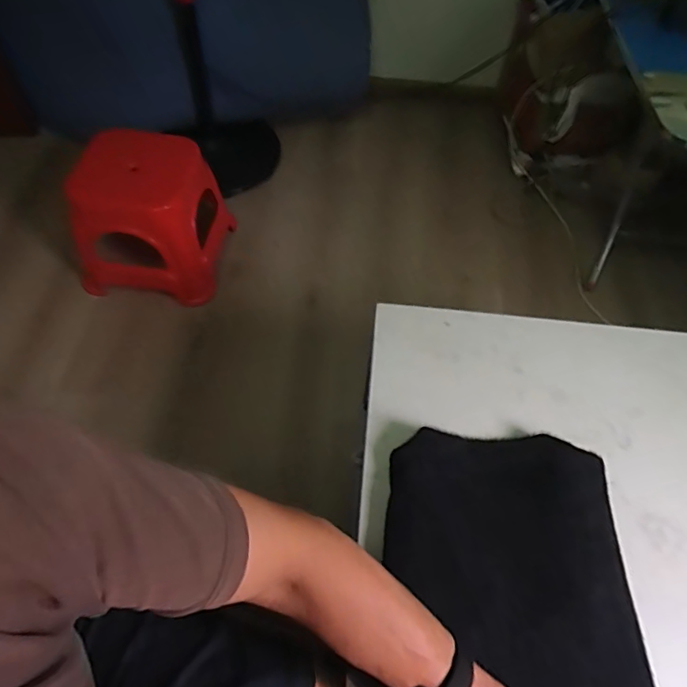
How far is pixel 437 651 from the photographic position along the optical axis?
1.261 feet

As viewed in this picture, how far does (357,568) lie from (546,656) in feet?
0.764

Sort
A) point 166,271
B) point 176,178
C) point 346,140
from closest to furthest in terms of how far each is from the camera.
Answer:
point 176,178, point 166,271, point 346,140

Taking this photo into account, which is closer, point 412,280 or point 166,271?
point 166,271

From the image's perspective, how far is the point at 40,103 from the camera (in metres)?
1.550

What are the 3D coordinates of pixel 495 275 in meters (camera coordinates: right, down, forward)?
(0.384, -0.171, 1.314)

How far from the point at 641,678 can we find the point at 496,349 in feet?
1.181

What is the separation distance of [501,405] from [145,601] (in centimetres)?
47.0

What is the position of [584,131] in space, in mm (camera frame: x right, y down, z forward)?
(636, -559, 1372)

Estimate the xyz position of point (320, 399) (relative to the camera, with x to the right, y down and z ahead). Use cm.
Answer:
(-5.9, 14.8, 136.1)

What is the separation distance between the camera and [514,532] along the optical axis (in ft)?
1.763

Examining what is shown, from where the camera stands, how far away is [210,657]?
0.459m

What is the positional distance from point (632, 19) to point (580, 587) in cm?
110.8

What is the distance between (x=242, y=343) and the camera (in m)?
1.331

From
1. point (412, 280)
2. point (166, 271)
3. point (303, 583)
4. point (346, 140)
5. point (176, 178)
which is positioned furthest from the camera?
point (346, 140)

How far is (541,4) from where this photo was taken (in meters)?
1.365

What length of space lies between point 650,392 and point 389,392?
327 mm

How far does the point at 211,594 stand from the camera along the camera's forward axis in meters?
0.294

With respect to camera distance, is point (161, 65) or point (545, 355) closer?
point (545, 355)

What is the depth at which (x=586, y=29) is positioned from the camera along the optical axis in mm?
1211

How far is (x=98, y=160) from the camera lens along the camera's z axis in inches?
41.85

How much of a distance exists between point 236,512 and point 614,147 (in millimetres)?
1429

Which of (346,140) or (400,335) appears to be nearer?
(400,335)
